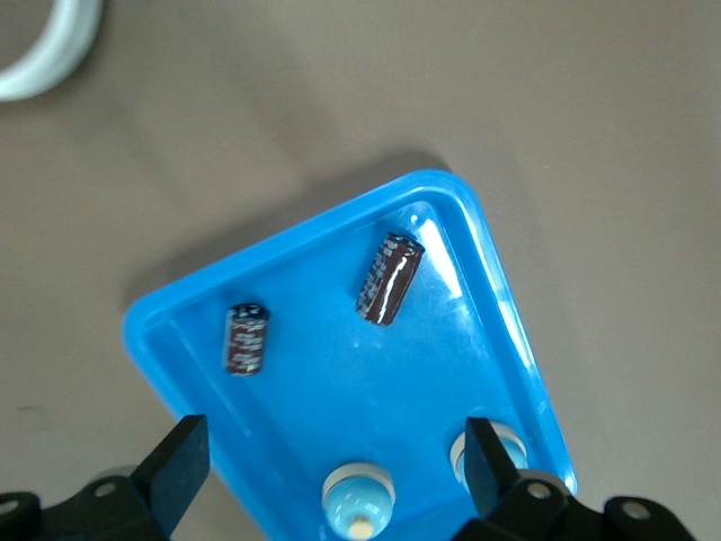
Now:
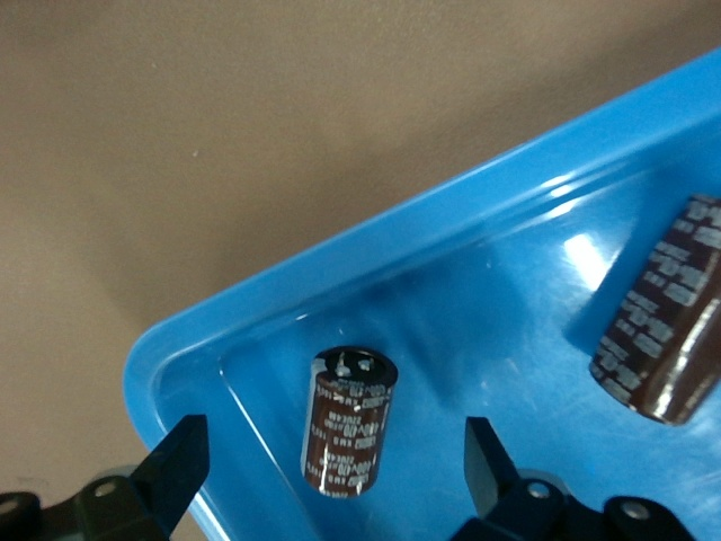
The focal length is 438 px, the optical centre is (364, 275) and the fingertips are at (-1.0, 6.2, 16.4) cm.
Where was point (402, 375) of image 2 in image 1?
[273, 316]
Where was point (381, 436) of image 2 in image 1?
[264, 344]
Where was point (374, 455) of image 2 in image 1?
[261, 353]
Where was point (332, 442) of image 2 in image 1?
[239, 348]
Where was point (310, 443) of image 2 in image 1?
[228, 350]
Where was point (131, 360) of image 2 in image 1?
[128, 317]
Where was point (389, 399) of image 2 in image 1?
[266, 325]
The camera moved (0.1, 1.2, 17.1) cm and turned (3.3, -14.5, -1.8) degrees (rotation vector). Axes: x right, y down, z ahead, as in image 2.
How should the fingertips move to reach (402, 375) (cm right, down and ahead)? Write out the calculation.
Same point in image 1: (273, 316)
Lens distortion: small
Without the rotation = (273, 316) rotated by (-3.3, 14.5, 1.8) degrees = (383, 340)
Disparity in y = 340 - 375 = -35 px
Pixels from centre = 340 - 275 = 65 px
Depth = (focal length * move down - pixels from centre * move ahead) / disparity = (438 * 1.2 - 65 * 17.1) / (-35) = (525.6 - 1111.5) / (-35) = -585.9 / (-35) = 16.7 cm
Right of the camera = (x - centre x) * depth / focal length = (402 - 364) * 16.7 / 438 = 1.4 cm
Down from the camera = (y - centre y) * depth / focal length = (375 - 275) * 16.7 / 438 = 3.8 cm
From the fingertips = (right, down, depth) - fingertips = (1.4, 3.8, 16.7) - (-1.0, 6.2, 16.4) = (2.4, -2.4, 0.3) cm
Between the fingers? no
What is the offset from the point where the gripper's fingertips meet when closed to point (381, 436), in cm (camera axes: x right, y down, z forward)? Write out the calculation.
Same point in image 1: (264, 344)
Lens distortion: small
Without the rotation = (264, 344) rotated by (-3.3, 14.5, 1.8) degrees = (374, 367)
Disparity in y = 367 - 436 = -69 px
Pixels from centre = 367 - 275 = 92 px
Depth = (focal length * move down - pixels from centre * move ahead) / disparity = (438 * 1.2 - 92 * 17.1) / (-69) = (525.6 - 1573.2) / (-69) = -1047.6 / (-69) = 15.2 cm
Right of the camera = (x - centre x) * depth / focal length = (381 - 364) * 15.2 / 438 = 0.6 cm
Down from the camera = (y - centre y) * depth / focal length = (436 - 275) * 15.2 / 438 = 5.6 cm
From the fingertips = (right, down, depth) - fingertips = (0.6, 5.6, 15.2) - (-1.0, 6.2, 16.4) = (1.6, -0.6, -1.2) cm
Between the fingers? yes
